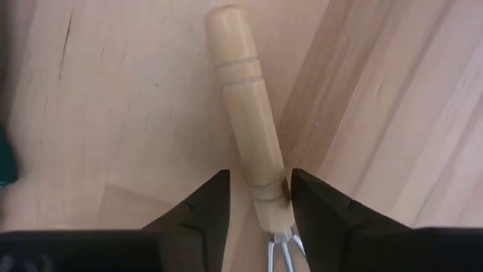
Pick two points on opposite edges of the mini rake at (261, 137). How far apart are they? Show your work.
True span ≈ 1.7 cm
Edge pixels: (237, 144), (276, 134)
Apparent span = sqrt((276 - 237)^2 + (144 - 134)^2) = 40 px
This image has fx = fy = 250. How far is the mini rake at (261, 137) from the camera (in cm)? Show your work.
Depth = focal length * true span / apparent span = 250 * 1.7 / 40 = 10.6 cm
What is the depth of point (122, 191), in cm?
11.4
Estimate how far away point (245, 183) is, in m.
0.12
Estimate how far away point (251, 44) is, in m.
0.09
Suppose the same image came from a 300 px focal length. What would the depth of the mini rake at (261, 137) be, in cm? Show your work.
Depth = focal length * true span / apparent span = 300 * 1.7 / 40 = 12.8 cm
